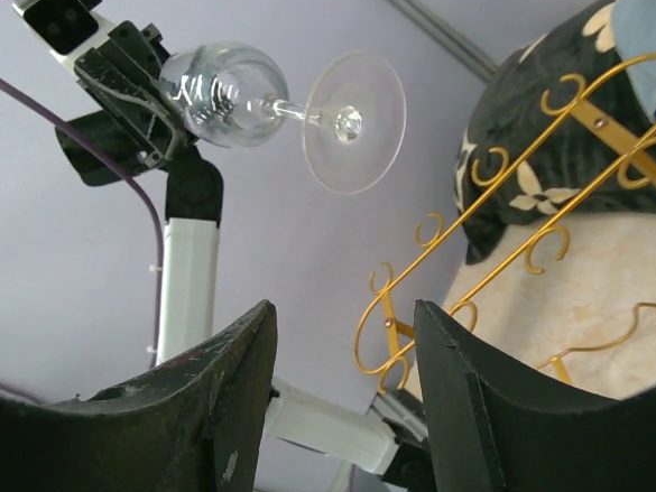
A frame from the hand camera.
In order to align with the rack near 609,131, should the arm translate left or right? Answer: Right
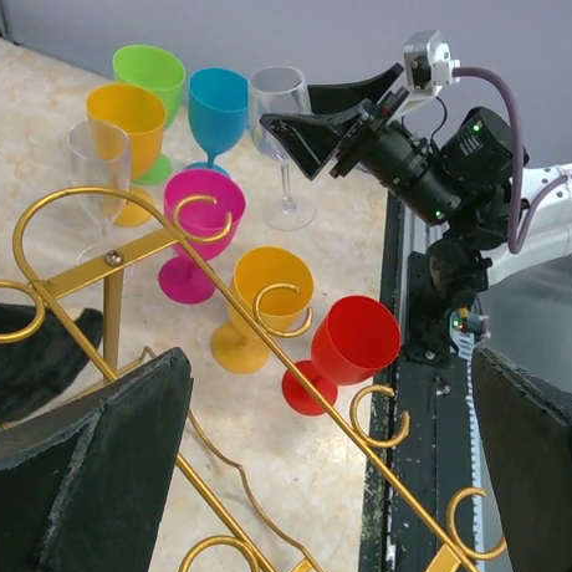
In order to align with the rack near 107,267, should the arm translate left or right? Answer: Left
